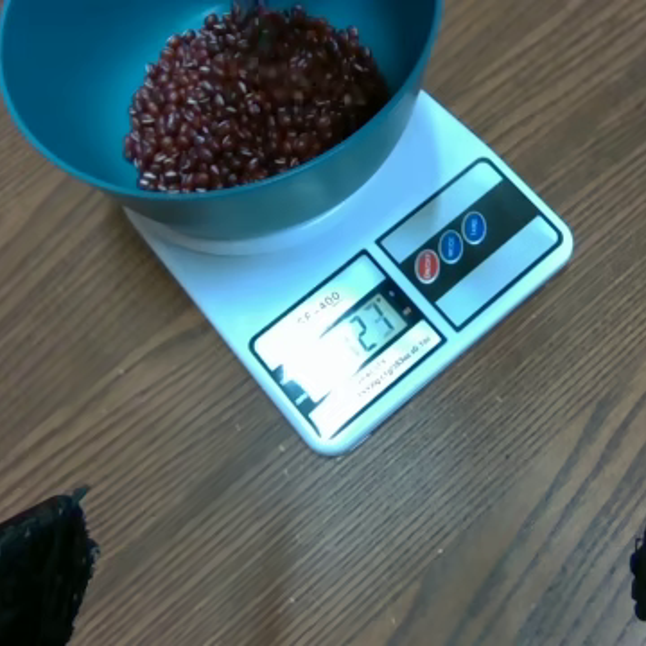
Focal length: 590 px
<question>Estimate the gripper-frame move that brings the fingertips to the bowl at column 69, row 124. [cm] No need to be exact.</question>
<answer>Go 12 centimetres left, 4 centimetres up and 17 centimetres forward.</answer>
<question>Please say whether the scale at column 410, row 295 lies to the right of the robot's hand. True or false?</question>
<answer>true</answer>
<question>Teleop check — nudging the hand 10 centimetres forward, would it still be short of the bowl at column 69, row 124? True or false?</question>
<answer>true</answer>
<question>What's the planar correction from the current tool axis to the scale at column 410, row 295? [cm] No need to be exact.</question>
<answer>You'd move 2 centimetres right and 3 centimetres down.</answer>
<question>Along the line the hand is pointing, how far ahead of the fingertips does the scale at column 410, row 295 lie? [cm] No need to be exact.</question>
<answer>Looks like 17 centimetres.</answer>
